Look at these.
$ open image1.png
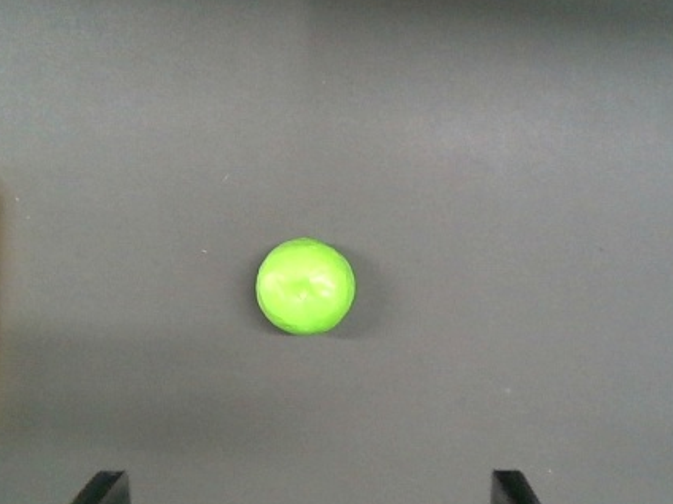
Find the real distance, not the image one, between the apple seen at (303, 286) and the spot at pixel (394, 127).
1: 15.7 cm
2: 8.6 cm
1: 15.7 cm
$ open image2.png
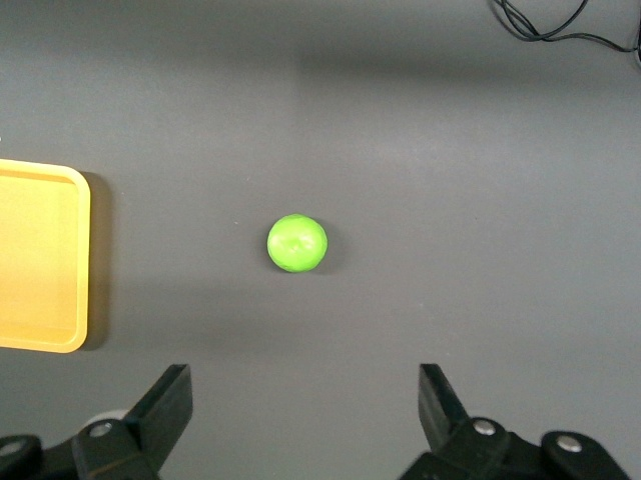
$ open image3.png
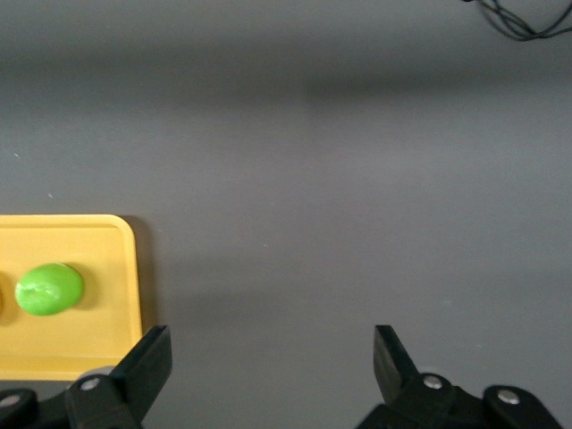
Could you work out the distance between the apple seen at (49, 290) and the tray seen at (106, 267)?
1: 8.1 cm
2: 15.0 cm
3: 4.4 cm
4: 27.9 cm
1: 8.1 cm
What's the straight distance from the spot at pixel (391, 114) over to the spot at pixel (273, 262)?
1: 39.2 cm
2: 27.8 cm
2: 27.8 cm
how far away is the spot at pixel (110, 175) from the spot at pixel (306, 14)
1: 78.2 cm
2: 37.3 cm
2: 37.3 cm
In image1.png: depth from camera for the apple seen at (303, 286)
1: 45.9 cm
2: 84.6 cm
1: 45.9 cm
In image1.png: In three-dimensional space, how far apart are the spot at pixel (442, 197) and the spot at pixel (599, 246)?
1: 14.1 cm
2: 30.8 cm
1: 14.1 cm
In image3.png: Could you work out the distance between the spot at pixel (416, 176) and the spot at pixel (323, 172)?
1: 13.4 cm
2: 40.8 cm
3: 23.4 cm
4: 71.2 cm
1: 13.4 cm
